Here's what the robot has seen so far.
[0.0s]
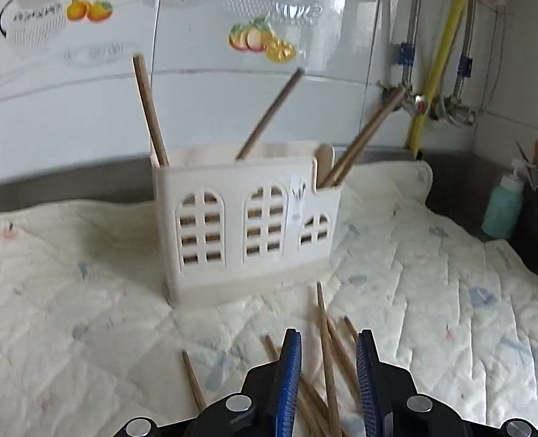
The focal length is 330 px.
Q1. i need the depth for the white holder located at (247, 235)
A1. 31 cm

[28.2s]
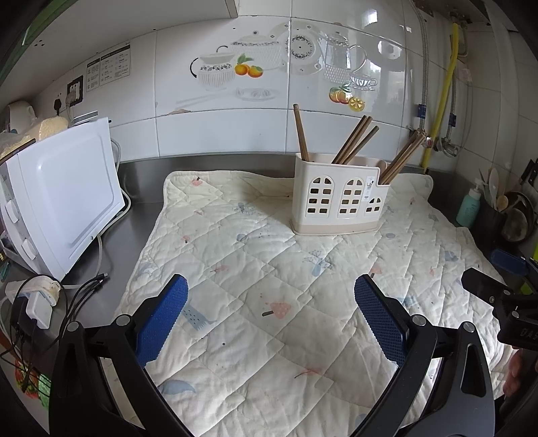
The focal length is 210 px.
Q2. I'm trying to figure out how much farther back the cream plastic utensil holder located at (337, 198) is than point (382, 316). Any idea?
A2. 28 cm

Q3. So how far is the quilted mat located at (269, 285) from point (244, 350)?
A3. 10 cm

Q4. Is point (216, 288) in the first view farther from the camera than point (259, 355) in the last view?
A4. yes

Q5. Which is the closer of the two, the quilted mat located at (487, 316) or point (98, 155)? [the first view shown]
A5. the quilted mat located at (487, 316)

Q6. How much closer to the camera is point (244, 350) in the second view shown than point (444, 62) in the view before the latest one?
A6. 29 cm

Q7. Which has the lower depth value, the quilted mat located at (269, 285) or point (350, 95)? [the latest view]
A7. the quilted mat located at (269, 285)

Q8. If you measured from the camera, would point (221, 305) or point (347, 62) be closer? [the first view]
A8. point (221, 305)

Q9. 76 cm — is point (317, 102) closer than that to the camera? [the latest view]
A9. yes

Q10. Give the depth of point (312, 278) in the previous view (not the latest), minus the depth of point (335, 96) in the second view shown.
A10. -6 cm

